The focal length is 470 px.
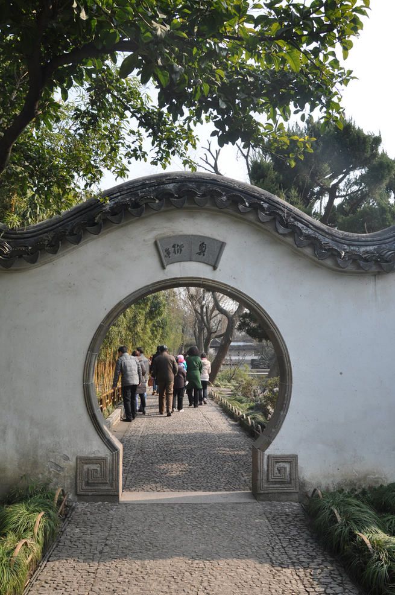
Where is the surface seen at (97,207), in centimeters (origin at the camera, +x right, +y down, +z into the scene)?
(-116, -106, 551)

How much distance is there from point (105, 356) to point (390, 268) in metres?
7.53

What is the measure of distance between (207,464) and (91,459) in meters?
2.43

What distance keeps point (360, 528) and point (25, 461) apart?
3.62 metres

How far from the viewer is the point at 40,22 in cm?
384

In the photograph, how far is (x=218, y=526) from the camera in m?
4.70

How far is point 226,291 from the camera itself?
561 cm

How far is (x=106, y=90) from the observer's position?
587 centimetres

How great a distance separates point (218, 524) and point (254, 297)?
2495 mm

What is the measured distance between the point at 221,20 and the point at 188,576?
446cm

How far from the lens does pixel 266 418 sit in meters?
9.91

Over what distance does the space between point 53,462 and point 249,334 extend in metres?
6.38

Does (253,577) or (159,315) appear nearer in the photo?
(253,577)

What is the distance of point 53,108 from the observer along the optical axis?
5297 millimetres

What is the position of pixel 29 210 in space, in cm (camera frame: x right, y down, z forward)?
(-248, -127, 693)

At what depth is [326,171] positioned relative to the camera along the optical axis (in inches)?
425

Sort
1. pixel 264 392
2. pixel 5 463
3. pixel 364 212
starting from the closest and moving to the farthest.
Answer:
pixel 5 463 < pixel 364 212 < pixel 264 392

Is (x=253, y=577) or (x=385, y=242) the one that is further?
(x=385, y=242)

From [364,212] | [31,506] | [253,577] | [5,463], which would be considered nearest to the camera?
[253,577]

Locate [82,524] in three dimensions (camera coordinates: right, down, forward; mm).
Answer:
(-1153, 2284, 4734)

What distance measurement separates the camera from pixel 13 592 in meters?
3.43

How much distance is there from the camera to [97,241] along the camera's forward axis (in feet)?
18.3
